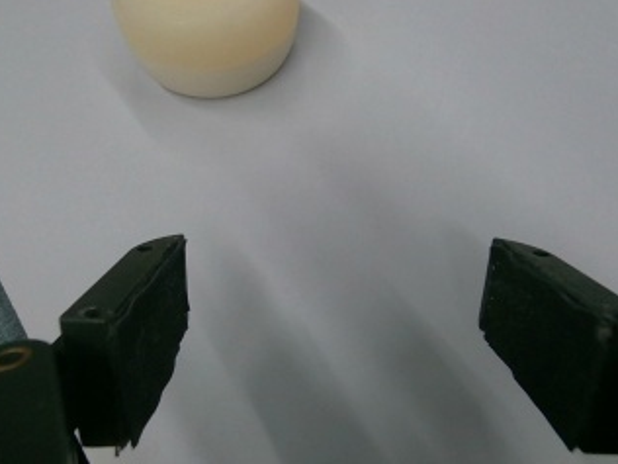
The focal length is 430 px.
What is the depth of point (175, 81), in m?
0.152
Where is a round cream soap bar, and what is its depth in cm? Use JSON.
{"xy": [204, 38], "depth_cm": 13.9}
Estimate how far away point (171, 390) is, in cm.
12.0
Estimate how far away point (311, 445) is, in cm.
11.2
